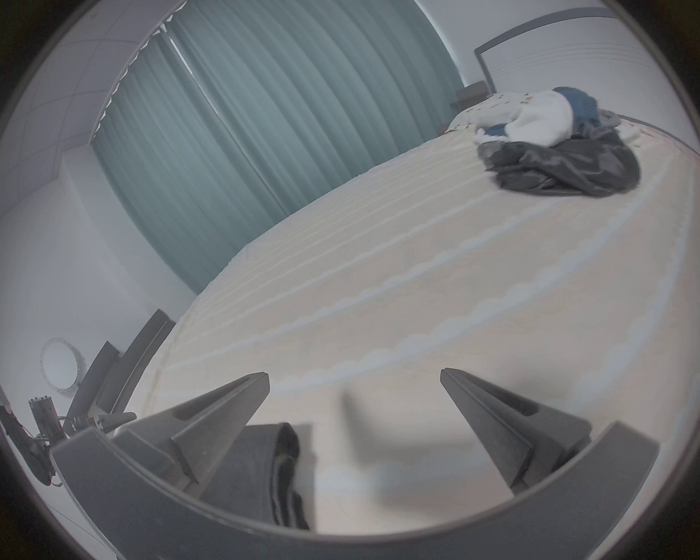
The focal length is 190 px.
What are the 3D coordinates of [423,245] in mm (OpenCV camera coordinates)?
(84, -40, 205)

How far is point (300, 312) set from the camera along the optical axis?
0.230 m

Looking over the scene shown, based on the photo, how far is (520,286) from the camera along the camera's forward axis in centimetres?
10.8

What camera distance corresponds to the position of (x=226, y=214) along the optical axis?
56.53 inches

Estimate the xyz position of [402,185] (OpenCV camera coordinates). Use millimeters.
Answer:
(130, -234, 426)

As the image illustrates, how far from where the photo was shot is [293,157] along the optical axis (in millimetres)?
1216

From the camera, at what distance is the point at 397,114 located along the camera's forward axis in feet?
3.416

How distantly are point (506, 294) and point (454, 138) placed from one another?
841 millimetres

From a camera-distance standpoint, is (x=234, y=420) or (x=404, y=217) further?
(x=404, y=217)

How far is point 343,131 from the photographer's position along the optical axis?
3.675 feet

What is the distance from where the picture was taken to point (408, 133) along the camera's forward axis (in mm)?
1119

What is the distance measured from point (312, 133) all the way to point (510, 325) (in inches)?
60.02

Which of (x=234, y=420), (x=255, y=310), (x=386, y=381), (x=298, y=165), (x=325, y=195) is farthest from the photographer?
(x=298, y=165)

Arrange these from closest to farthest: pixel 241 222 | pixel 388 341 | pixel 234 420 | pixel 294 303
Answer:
1. pixel 234 420
2. pixel 388 341
3. pixel 294 303
4. pixel 241 222

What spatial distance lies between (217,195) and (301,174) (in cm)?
76.5

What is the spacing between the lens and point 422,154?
633mm

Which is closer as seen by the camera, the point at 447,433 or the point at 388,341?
the point at 447,433

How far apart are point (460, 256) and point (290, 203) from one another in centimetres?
150.7

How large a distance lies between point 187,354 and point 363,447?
1.500 ft

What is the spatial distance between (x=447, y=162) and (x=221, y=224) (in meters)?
1.797

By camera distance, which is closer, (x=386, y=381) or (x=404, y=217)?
(x=386, y=381)

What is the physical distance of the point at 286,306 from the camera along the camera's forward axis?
10.25 inches

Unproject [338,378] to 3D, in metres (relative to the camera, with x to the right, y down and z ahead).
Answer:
(-0.008, 0.075, 0.135)
